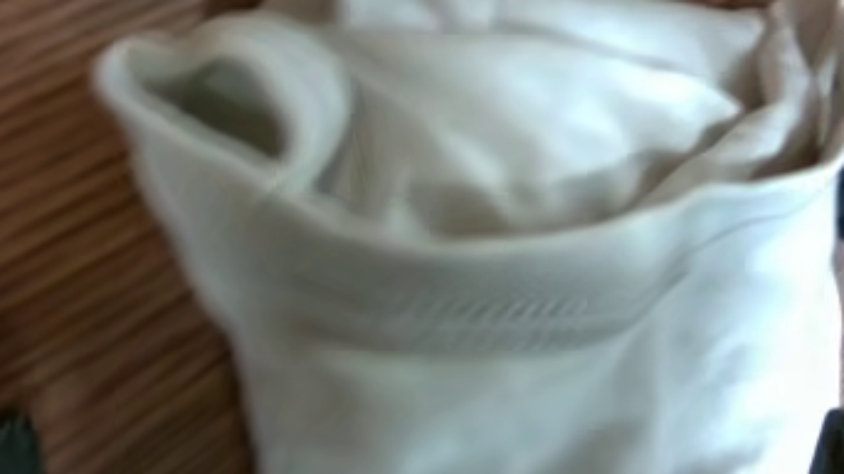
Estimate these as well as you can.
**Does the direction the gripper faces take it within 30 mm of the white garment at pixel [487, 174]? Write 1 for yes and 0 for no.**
1

